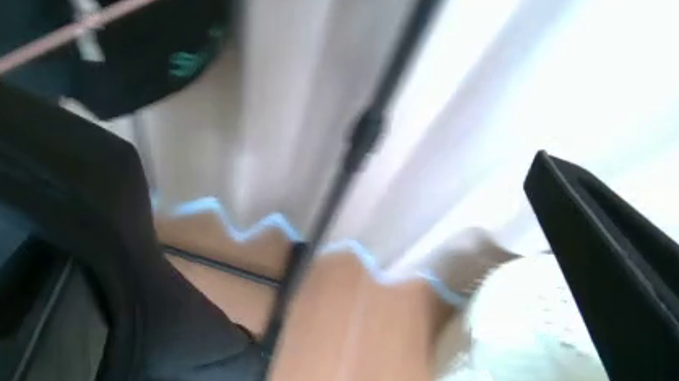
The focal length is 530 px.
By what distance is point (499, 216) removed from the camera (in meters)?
0.99

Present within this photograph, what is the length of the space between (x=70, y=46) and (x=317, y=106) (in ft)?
1.40

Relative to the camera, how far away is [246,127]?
2.875 feet

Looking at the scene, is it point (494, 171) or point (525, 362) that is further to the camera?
point (525, 362)

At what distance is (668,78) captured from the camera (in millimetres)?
609

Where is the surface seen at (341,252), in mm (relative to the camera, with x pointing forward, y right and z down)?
(1339, 5, 155)

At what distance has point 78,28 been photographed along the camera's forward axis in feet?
1.58

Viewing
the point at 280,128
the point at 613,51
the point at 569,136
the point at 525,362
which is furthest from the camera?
the point at 525,362

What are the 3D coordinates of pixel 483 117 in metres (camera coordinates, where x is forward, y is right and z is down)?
(0.761, 0.201, -0.103)

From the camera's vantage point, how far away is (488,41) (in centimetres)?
68.9

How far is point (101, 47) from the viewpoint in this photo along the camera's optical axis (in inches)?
21.83

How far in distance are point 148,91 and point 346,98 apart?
0.28 meters

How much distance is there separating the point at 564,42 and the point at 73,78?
0.55 m

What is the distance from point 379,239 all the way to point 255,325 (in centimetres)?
34.7

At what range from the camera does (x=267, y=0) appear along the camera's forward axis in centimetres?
64.2

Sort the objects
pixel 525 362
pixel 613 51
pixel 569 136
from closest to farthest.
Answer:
pixel 613 51 → pixel 569 136 → pixel 525 362

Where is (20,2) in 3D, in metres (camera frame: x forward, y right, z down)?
(0.439, -0.280, -0.166)

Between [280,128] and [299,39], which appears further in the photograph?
[280,128]

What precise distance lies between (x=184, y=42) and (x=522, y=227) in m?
0.69

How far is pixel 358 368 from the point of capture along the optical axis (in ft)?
3.97

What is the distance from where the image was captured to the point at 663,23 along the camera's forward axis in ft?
1.78

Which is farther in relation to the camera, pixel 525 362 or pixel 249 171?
pixel 525 362

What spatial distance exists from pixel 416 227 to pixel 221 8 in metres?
0.59
